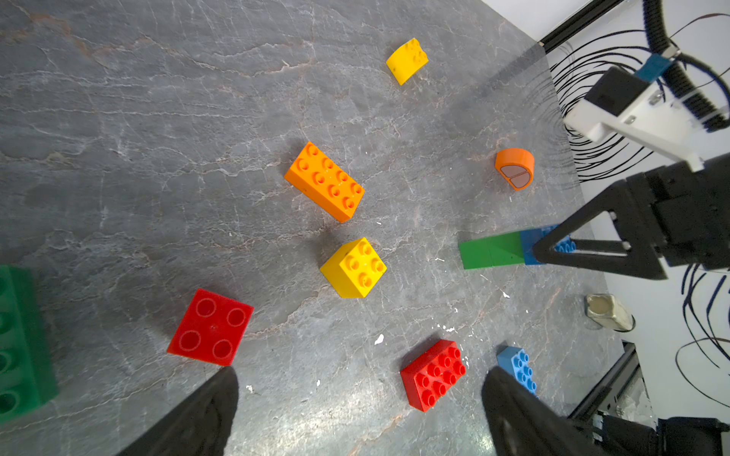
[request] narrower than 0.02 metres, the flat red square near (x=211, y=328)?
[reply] no
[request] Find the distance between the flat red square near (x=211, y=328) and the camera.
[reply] It's 0.137 metres away.
